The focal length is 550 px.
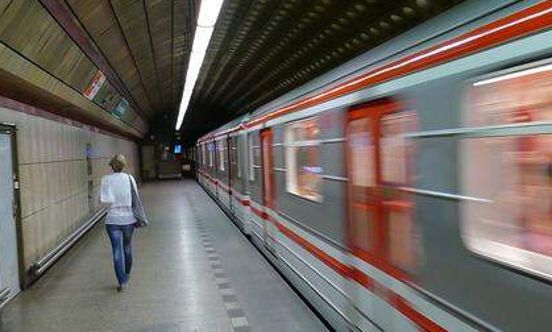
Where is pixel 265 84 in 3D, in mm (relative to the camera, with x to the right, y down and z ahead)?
(-345, -2675, 18406)

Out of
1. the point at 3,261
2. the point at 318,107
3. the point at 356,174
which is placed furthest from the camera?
the point at 3,261

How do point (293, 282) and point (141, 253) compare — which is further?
point (141, 253)

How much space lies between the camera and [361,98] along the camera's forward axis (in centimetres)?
369

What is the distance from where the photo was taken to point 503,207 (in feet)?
7.00

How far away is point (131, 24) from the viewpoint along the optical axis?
30.6 ft

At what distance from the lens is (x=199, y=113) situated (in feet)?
127

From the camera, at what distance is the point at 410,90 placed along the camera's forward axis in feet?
9.56

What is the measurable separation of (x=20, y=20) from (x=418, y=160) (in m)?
4.36

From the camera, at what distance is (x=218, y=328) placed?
16.3 ft

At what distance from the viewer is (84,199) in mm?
12281

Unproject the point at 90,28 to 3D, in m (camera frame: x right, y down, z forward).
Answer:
(-2.72, -2.01, 8.21)

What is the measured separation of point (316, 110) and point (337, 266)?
1378mm

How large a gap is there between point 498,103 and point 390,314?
1650 mm

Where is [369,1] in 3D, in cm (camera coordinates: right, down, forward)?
(137, -239, 814)

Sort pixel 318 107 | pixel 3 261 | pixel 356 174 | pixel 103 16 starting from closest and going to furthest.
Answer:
pixel 356 174, pixel 318 107, pixel 3 261, pixel 103 16

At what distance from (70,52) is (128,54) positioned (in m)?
4.18

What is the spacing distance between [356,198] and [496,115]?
1838mm

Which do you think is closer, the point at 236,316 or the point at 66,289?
the point at 236,316

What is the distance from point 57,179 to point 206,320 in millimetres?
5219

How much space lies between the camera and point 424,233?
2.76 metres

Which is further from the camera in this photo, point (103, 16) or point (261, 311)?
point (103, 16)

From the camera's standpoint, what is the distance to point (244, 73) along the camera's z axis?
16857mm
